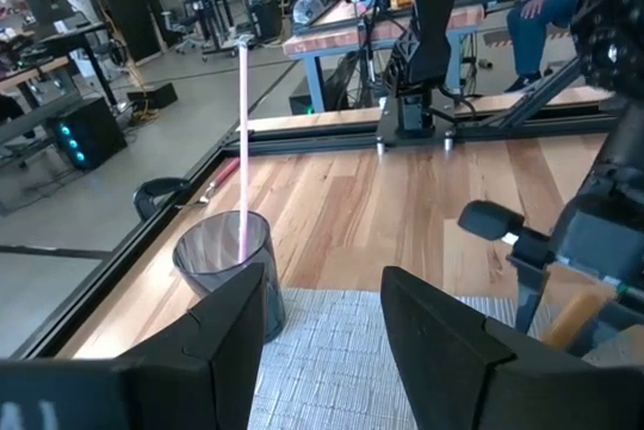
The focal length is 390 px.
camera view, up or down, to get the fingers pointed at the wooden handle seen at (581, 311)
Answer: Down
If I wanted my jaws lined up with the pink stick seen at (243, 239), how far would I slide sideways? In inches, please.
Answer: Left by 2.4 in
Need to know: does aligning with the wooden handle seen at (581, 311) require a leftward move of the jaws?
Answer: No
how far till the fingertips are even with the pink stick seen at (243, 239)
In inches, please.
Answer: 9.6 in
